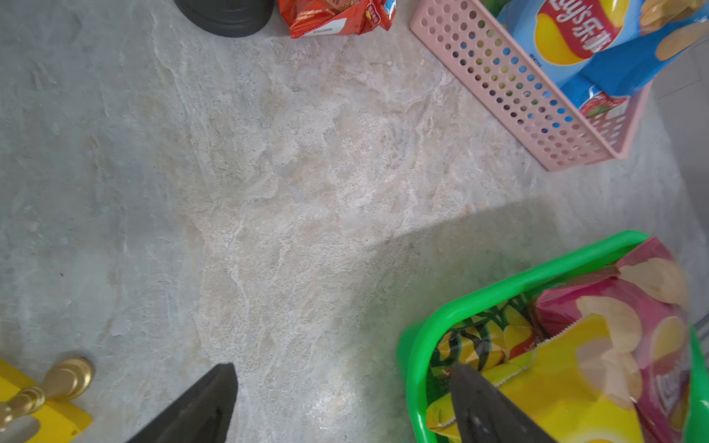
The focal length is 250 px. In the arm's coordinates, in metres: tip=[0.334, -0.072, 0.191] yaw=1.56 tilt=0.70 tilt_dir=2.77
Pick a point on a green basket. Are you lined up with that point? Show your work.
Green basket: pixel (419, 339)
Going straight down, the gripper lands at: (298, 310)
Gap right in the picture ≈ 0.089 m
Gap up in the picture ≈ -0.014 m
Picture right, in the arm's axes = (cos(yaw), sin(yaw)) = (cos(1.56), sin(1.56)) = (0.011, 1.000)
Picture up, in the arm's axes = (-sin(yaw), cos(yaw)) = (-1.000, 0.011)
Move = gap right × picture right + gap up × picture up = 0.089 × (0.011, 1.000) + (-0.014) × (-1.000, 0.011) = (0.015, 0.089) m
New position = tip + move = (0.334, -0.072) + (0.015, 0.089) = (0.349, 0.017) m
Length of the move = √(0.015² + 0.089²) = 0.090 m
Lined up (within 0.02 m)? 0.090 ≥ 0.02, so no
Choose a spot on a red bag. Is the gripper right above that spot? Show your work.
Red bag: pixel (314, 17)
Going straight down, the gripper lands at: (298, 310)
Gap right in the picture ≈ -0.001 m
Gap up in the picture ≈ 0.263 m
Picture right, in the arm's axes = (cos(yaw), sin(yaw)) = (cos(1.56), sin(1.56)) = (0.011, 1.000)
Picture up, in the arm's axes = (-sin(yaw), cos(yaw)) = (-1.000, 0.011)
Move = gap right × picture right + gap up × picture up = -0.001 × (0.011, 1.000) + 0.263 × (-1.000, 0.011) = (-0.263, 0.002) m
New position = tip + move = (0.334, -0.072) + (-0.263, 0.002) = (0.071, -0.070) m
Length of the move = √((-0.263)² + 0.002²) = 0.263 m
Lined up (within 0.02 m)? 0.263 ≥ 0.02, so no
